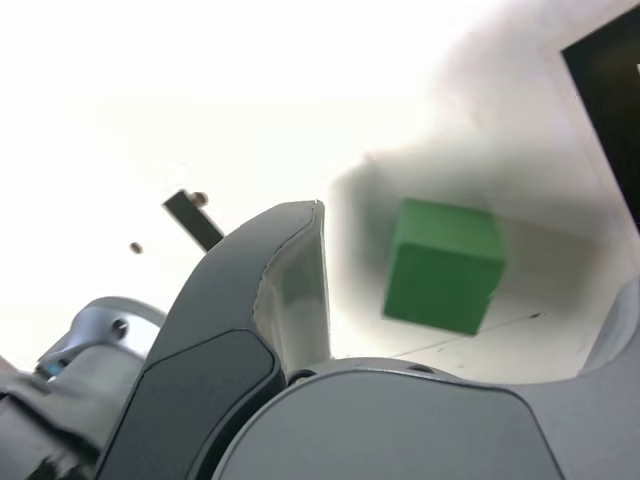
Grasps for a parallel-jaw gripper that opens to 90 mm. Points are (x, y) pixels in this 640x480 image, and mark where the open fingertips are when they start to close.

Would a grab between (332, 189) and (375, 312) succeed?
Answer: No

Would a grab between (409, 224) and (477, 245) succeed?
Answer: No

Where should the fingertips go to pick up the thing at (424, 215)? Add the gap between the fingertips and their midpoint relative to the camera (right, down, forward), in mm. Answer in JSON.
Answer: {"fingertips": [[370, 240], [509, 264]], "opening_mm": 62, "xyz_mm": [55, 5, 178]}

